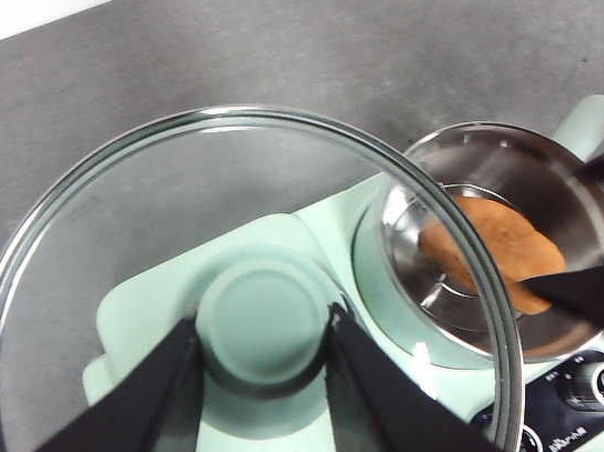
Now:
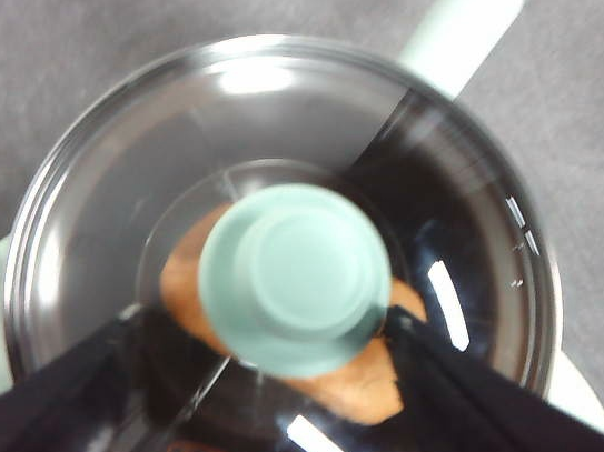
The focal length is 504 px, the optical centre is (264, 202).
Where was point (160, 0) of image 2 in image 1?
[372, 89]
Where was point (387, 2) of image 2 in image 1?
[517, 110]
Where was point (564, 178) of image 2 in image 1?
out of view
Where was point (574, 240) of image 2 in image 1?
out of view
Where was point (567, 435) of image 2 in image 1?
on the gripper
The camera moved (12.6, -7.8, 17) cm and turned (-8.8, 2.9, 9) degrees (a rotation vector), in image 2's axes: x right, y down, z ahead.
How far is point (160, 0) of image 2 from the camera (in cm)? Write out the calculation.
Same point in image 1: (372, 89)
Lens distortion: small
Without the rotation = (372, 89) rotated by (8.8, -2.9, -9) degrees = (324, -9)
Shift in x = 324 − 160 = 164 px
Pixels from centre = 324 − 264 = 60 px
Depth = (focal length × move right − pixels from centre × move ahead) ÷ shift = (504 × 12.6 − 60 × 17) ÷ 164 = (6350.4 − 1020) ÷ 164 = 5330.4 ÷ 164 = 32.5 cm
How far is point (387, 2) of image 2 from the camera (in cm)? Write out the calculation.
Same point in image 1: (517, 110)
Lens distortion: small
Without the rotation = (517, 110) rotated by (8.8, -2.9, -9) degrees = (473, -8)
Shift in x = 473 − 387 = 86 px
Pixels from centre = 473 − 264 = 209 px
Depth = (focal length × move right − pixels from centre × move ahead) ÷ shift = (504 × 12.6 − 209 × 17) ÷ 86 = (6350.4 − 3553) ÷ 86 = 2797.4 ÷ 86 = 32.5 cm
